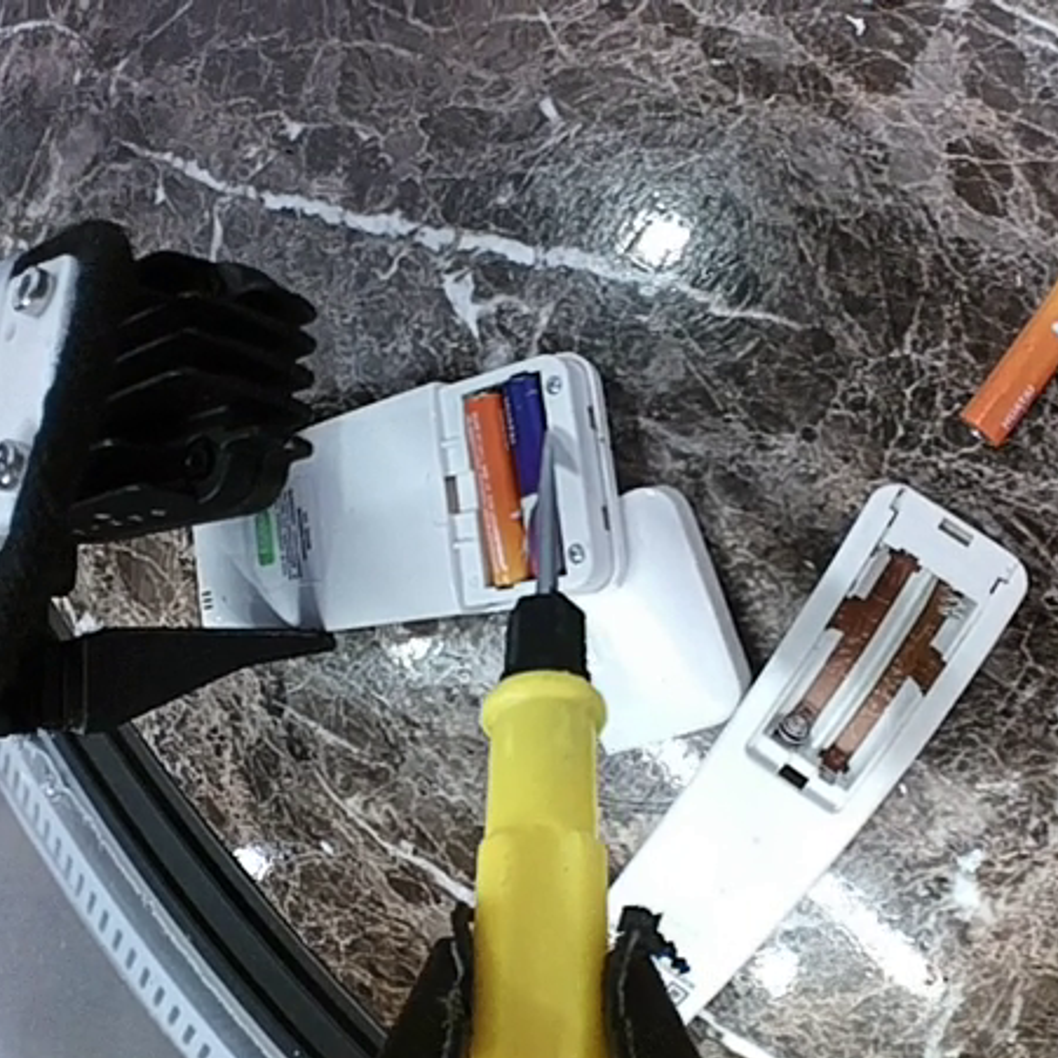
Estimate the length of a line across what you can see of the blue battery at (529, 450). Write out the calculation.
Actual size: about 2.6 cm
Endpoints: (520, 376), (535, 493)
Size in pixels = sqrt((535 - 520)^2 + (493 - 376)^2) = 118 px
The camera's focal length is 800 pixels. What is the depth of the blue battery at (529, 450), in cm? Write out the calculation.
Distance = focal length * actual size / size in pixels = 800 * 2.6 / 118 = 17.6 cm
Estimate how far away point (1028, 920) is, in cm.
14.6
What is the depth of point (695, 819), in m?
0.160
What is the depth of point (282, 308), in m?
0.102
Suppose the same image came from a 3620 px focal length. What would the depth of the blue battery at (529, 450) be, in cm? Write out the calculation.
Distance = focal length * actual size / size in pixels = 3620 * 2.6 / 118 = 79.8 cm
